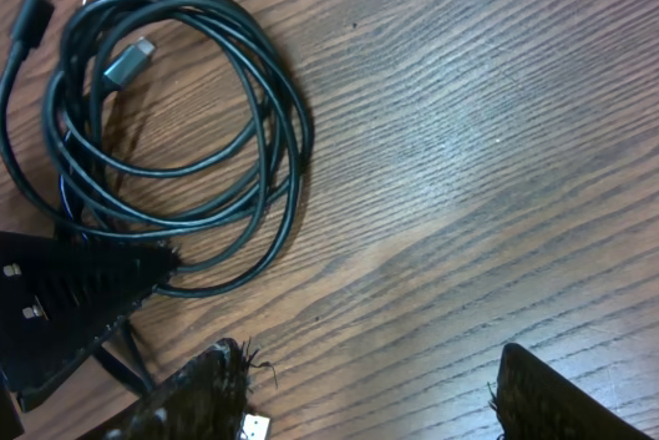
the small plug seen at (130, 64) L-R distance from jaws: Left by 12.5 cm
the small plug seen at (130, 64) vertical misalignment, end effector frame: Up by 5.6 cm
